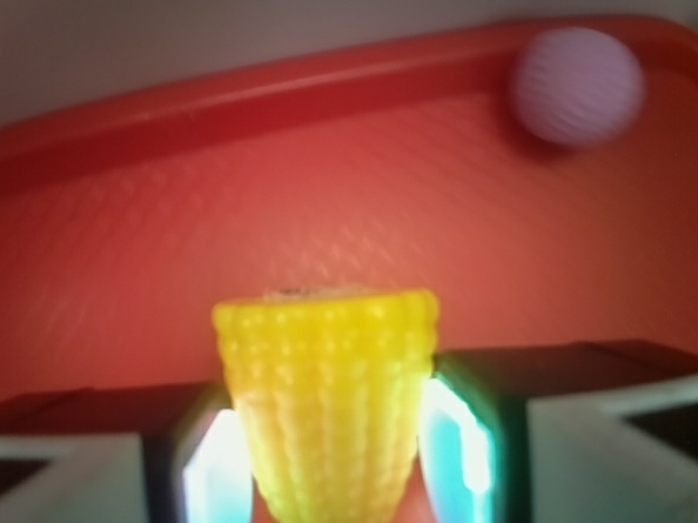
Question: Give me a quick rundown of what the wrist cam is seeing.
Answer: A yellow toy corn cob sits between the two gripper fingers, above a red tray with a textured base. A pale pinkish ball lies near the tray's raised edge at the upper right. The image is a bit blurry, and there's a plain grey area beyond the tray.

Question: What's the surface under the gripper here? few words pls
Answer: A textured red tray

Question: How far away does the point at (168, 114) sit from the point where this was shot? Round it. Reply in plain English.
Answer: The camera is separated from the point at (168, 114) by 13 cm.

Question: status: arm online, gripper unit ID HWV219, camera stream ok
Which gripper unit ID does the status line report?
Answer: The gripper unit ID is HWV219.

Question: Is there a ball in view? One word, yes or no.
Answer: Yes

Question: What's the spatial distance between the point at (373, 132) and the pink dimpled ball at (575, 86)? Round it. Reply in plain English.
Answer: As the crow flies, the point at (373, 132) to the pink dimpled ball at (575, 86) is 7 cm.

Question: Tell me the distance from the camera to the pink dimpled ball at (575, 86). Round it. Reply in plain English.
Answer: Seen from the camera, the pink dimpled ball at (575, 86) lies at a depth of 13 cm.

